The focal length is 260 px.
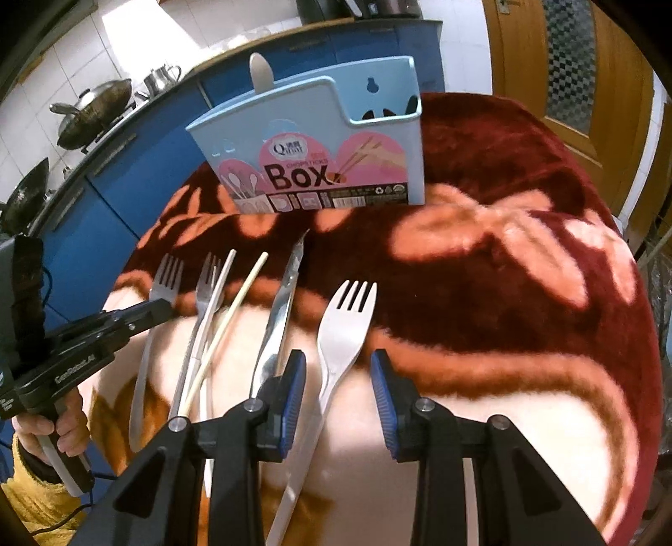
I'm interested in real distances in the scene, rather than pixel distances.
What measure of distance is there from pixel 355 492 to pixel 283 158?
8.51 inches

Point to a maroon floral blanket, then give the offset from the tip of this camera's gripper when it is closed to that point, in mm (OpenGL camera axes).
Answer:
[525,261], offset (118, 56, -1)

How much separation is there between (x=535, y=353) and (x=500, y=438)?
0.070 metres

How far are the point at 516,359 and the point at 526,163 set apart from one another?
0.199 m

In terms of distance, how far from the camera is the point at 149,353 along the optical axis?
0.572 ft

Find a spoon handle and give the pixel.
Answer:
[261,72]

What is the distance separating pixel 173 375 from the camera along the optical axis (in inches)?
6.17

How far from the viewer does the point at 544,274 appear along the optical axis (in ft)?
0.397

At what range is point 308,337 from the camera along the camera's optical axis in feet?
0.473

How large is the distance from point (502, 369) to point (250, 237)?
0.681 ft

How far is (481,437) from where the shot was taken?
0.209 feet

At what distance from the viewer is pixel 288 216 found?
0.213 metres

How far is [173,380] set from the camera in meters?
0.154

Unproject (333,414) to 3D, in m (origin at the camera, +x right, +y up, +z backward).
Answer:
(-0.001, -0.061, -0.117)

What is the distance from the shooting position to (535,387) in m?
0.093

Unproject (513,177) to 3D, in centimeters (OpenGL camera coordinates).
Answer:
(16.5, 10.6, -18.1)

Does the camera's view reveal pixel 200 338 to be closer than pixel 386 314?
No

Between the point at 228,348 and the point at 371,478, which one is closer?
the point at 371,478
